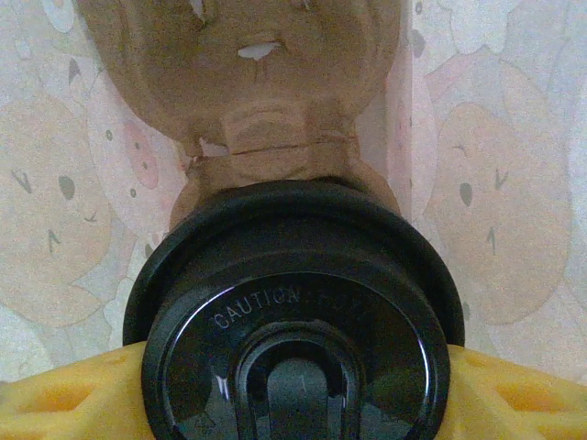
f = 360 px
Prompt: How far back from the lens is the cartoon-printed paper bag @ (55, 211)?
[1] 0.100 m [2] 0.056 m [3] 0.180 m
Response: 1

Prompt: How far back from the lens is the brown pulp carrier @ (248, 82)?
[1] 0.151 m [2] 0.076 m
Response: 1

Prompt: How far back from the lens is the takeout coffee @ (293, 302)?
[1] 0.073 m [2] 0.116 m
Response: 1

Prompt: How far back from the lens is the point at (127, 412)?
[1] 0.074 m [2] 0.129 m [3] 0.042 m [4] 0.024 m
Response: 1

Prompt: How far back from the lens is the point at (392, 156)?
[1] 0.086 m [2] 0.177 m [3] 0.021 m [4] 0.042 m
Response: 2

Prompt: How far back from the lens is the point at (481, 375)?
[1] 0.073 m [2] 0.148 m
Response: 1

